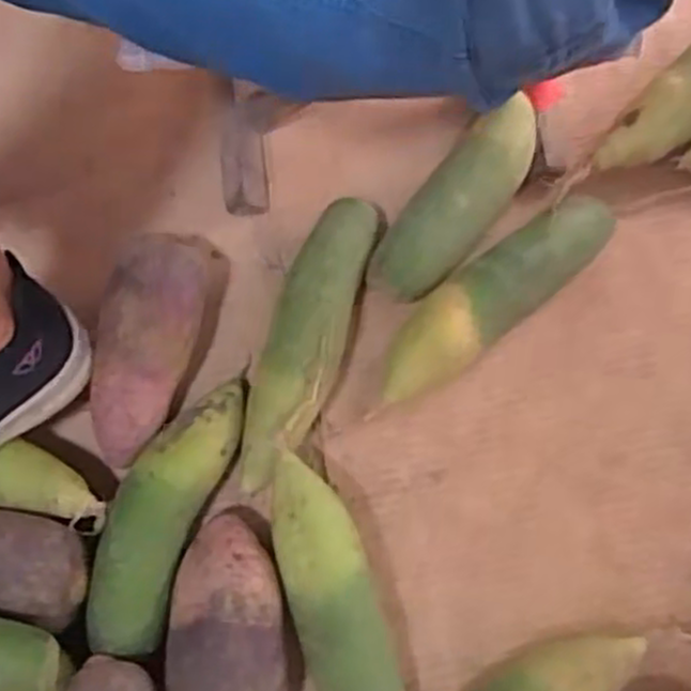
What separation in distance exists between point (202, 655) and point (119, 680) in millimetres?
52

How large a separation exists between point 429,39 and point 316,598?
0.33 m

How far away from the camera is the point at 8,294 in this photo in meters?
0.50

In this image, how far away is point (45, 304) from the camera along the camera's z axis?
54.1 cm

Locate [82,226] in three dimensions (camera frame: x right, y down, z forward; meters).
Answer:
(-0.208, -0.092, 0.665)

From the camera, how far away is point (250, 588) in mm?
526

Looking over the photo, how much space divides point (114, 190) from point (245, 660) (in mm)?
375

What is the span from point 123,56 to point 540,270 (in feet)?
1.02

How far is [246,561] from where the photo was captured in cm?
53.6

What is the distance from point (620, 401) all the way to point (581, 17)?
33.9cm

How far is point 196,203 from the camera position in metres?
0.67

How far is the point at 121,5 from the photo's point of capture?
0.35m

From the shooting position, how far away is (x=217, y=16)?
34.5cm

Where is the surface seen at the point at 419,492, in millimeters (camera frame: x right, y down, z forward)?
(52, 108, 617)

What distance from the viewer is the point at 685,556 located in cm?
59.6

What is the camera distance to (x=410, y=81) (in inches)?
14.72

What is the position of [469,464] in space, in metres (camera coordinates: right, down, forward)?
(0.088, 0.089, 0.627)

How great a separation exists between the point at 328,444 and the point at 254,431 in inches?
2.46
